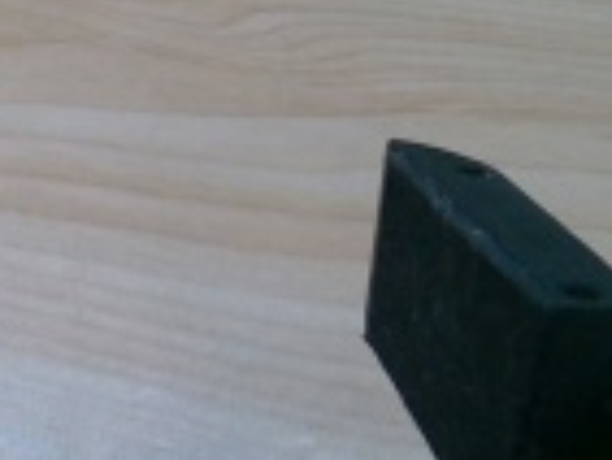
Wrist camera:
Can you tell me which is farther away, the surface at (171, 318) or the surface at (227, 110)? surface at (227, 110)
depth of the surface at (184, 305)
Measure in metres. 0.170
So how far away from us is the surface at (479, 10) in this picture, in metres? 0.244
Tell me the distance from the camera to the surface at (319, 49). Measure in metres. 0.226
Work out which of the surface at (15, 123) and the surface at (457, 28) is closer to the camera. surface at (15, 123)
